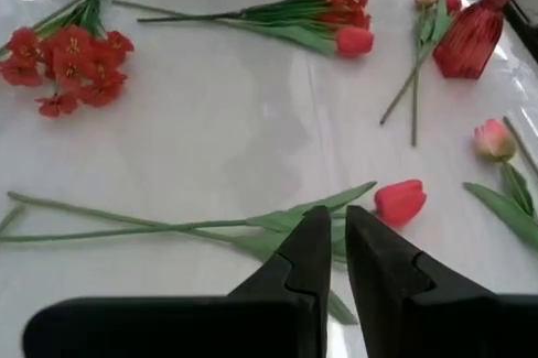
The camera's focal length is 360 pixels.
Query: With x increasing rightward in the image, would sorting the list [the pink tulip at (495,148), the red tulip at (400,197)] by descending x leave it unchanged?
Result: Yes.
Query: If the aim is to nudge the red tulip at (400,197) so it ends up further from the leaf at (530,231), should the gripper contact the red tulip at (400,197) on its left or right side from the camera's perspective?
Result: Right.
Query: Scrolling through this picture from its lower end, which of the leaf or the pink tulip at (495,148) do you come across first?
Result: The leaf.
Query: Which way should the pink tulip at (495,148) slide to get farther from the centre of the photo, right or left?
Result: Right.
